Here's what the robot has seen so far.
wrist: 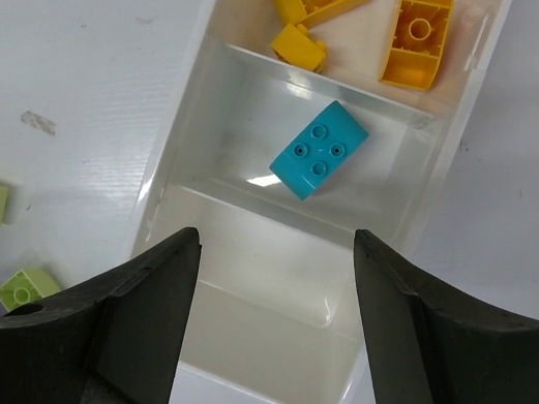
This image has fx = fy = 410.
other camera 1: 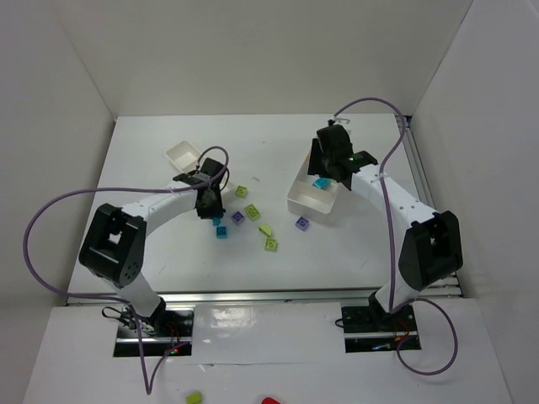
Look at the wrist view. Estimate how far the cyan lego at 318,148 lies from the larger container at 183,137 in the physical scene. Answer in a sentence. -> The distance from the larger container at 183,137 to the cyan lego at 318,148 is 8.0 centimeters.
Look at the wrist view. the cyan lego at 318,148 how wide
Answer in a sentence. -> Side to side, the width of the cyan lego at 318,148 is about 3.2 centimeters.
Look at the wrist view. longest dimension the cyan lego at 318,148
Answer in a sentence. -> In real life, the cyan lego at 318,148 is about 6.0 centimeters long.
